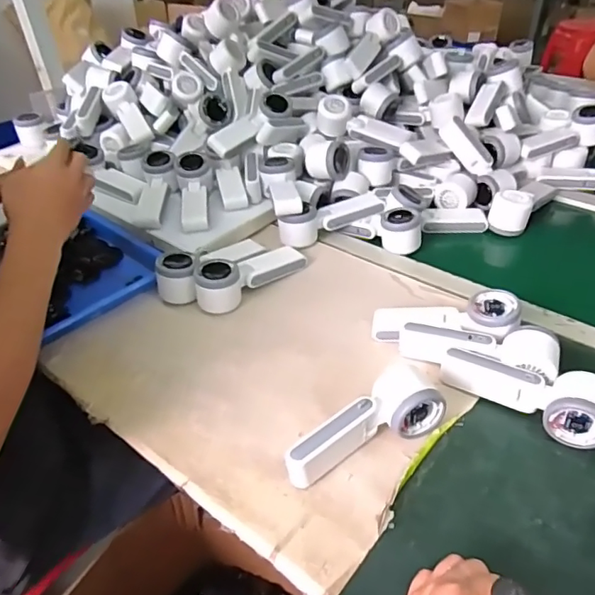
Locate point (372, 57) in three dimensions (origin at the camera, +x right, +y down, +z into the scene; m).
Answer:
(0.143, -0.455, 0.999)

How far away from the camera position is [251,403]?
21.93 inches

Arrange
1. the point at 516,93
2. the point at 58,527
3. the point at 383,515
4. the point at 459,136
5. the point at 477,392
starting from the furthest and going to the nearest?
the point at 516,93, the point at 459,136, the point at 58,527, the point at 477,392, the point at 383,515

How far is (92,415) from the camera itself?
547 mm

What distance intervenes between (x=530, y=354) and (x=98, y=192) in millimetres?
695

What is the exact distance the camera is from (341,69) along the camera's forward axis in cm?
98.1

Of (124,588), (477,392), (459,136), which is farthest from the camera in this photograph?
(459,136)

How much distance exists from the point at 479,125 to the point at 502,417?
0.592 meters

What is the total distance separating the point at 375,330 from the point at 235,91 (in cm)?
58.5

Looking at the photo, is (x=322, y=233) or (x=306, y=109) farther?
(x=306, y=109)

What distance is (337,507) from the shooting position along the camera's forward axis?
44.7 centimetres

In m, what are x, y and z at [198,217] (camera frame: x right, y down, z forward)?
(-0.147, -0.116, 0.769)

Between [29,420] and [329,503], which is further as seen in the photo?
[29,420]

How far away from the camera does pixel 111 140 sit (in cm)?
97.2

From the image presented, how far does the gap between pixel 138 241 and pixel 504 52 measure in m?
0.976

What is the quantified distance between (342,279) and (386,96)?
42.0 centimetres

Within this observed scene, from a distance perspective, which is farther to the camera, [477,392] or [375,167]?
[375,167]

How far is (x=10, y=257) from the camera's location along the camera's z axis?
53.1 cm

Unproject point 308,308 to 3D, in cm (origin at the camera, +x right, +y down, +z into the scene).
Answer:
(1.4, 1.7, 68.5)

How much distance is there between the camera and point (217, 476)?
1.580ft

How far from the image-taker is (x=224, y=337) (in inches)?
25.38

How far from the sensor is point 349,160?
864 mm

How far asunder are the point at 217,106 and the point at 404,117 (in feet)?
1.154
